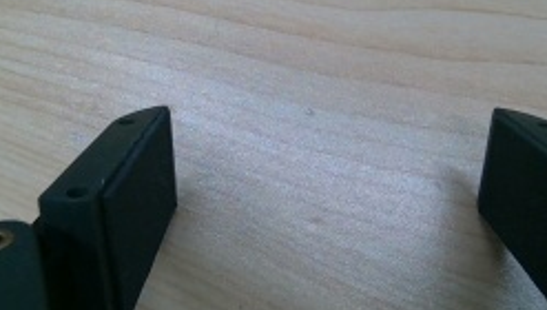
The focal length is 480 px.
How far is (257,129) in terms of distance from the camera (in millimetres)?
117

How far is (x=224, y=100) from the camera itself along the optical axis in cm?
12.0

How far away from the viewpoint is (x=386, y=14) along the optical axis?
130 millimetres

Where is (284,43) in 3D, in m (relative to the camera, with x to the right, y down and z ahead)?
(0.003, -0.030, 0.127)

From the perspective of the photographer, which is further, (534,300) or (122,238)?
(534,300)

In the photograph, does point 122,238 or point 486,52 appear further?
point 486,52

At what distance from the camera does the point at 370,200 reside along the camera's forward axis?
0.361ft

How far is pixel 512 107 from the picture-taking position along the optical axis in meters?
0.118

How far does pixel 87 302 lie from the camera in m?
0.070

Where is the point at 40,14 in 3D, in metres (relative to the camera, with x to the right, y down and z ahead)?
(-0.064, -0.039, 0.132)

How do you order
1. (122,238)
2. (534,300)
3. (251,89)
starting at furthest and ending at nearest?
(251,89) > (534,300) > (122,238)

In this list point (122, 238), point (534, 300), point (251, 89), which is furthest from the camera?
point (251, 89)

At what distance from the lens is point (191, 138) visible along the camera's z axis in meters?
0.117

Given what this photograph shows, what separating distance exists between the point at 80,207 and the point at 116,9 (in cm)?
8.5

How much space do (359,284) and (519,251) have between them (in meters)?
0.034

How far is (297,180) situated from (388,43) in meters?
0.046

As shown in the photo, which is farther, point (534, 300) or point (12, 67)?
point (12, 67)

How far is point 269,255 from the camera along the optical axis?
10.6 centimetres

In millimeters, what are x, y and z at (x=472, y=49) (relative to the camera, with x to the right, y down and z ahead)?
(53, -28, 125)

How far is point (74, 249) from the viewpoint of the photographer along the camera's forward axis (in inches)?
2.61

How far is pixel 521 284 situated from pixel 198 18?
102mm

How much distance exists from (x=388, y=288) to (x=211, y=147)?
0.167 ft
